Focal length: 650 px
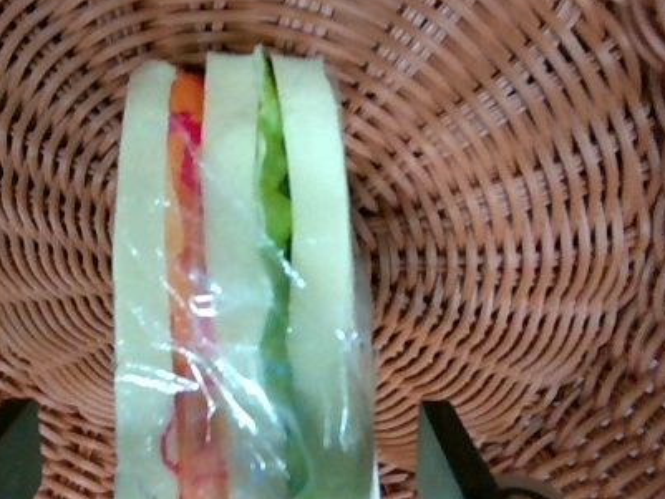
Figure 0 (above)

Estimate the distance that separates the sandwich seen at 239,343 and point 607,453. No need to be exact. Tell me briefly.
Somewhere around 0.13 m.
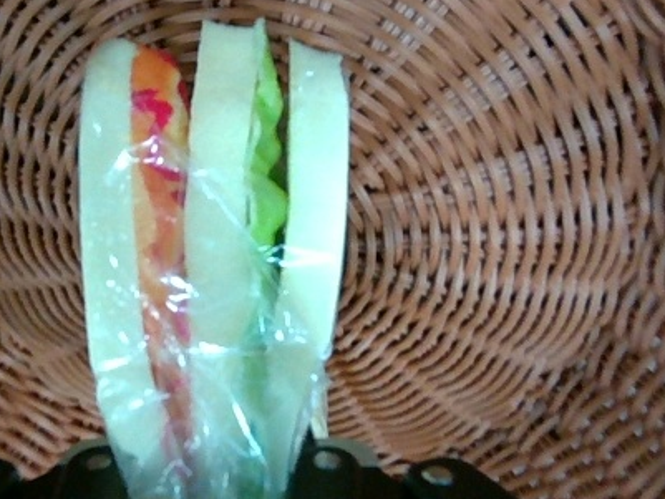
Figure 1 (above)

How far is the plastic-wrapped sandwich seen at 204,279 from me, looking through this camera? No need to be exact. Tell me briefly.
Around 0.12 m.
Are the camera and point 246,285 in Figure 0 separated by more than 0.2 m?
No
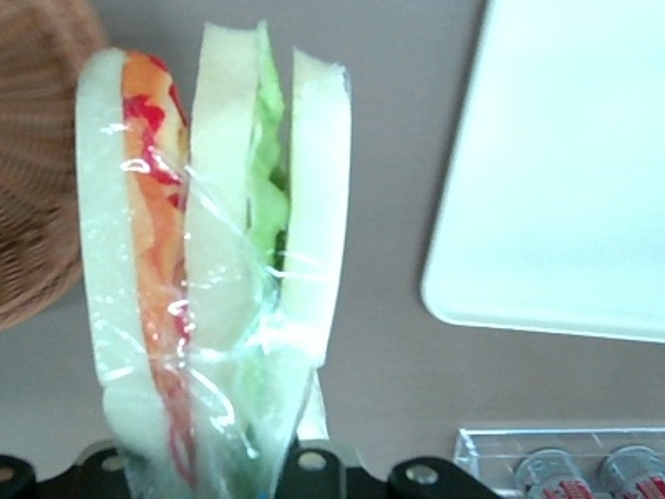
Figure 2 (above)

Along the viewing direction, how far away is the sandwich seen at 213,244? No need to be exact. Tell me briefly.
Looks like 0.12 m.
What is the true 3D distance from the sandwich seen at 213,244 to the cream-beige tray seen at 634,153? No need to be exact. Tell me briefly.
Roughly 0.43 m.
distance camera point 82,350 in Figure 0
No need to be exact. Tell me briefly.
Approximately 0.22 m.
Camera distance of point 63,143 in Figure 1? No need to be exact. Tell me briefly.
It's about 0.17 m away.
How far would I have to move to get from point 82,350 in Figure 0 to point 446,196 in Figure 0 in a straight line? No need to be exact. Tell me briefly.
My estimate is 0.13 m.
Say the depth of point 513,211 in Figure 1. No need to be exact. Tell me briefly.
Roughly 0.18 m.
